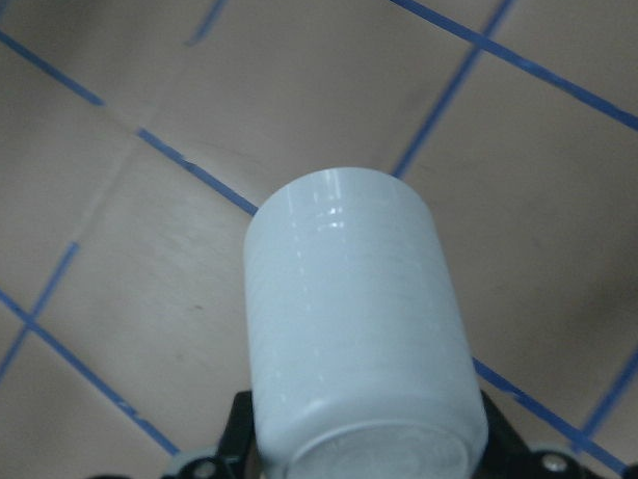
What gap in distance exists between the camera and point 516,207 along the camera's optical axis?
16.23 inches

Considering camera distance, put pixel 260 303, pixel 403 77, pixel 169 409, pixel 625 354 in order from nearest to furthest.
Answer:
pixel 260 303, pixel 625 354, pixel 403 77, pixel 169 409

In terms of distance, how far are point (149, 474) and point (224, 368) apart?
0.139m

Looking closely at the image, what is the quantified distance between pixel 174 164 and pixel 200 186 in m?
0.041

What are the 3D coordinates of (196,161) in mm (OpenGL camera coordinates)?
(-129, 83, -514)

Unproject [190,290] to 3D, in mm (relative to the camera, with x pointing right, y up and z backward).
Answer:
(-133, -53, -501)

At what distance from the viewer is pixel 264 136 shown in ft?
1.615

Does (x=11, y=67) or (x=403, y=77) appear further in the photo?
(x=11, y=67)

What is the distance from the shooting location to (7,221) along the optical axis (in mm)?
584

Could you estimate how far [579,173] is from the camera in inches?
15.74

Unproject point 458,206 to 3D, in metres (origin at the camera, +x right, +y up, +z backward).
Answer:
(0.124, 0.029, -0.427)

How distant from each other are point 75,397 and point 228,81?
0.382 meters

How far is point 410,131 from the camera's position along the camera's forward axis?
447mm

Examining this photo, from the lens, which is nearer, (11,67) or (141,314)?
(141,314)

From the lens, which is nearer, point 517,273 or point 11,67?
point 517,273

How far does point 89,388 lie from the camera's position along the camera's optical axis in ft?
1.729

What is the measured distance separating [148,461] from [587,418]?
416 mm

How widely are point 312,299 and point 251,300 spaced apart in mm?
29

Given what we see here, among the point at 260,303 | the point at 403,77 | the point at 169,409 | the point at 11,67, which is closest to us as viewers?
the point at 260,303

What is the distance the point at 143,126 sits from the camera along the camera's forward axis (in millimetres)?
538

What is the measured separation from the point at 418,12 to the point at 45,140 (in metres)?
0.449

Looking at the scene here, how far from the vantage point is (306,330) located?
0.124 meters

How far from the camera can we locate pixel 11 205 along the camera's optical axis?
58.5 centimetres
